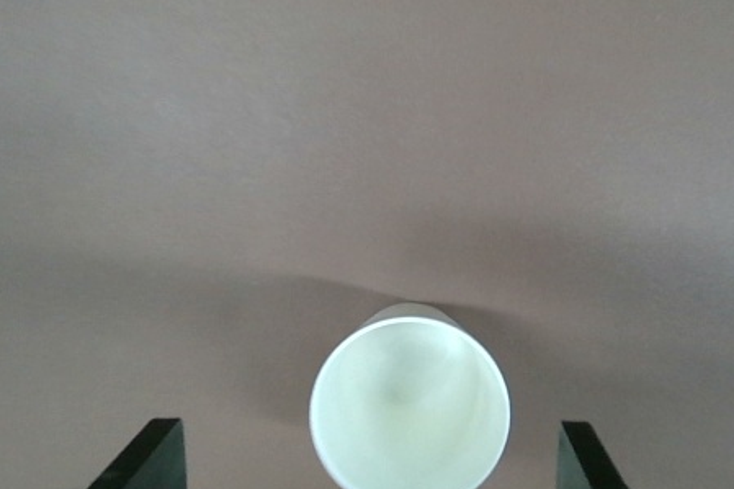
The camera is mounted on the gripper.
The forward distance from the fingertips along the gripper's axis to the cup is 6.1 inches.
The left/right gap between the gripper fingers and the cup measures 0.4 inches to the right.
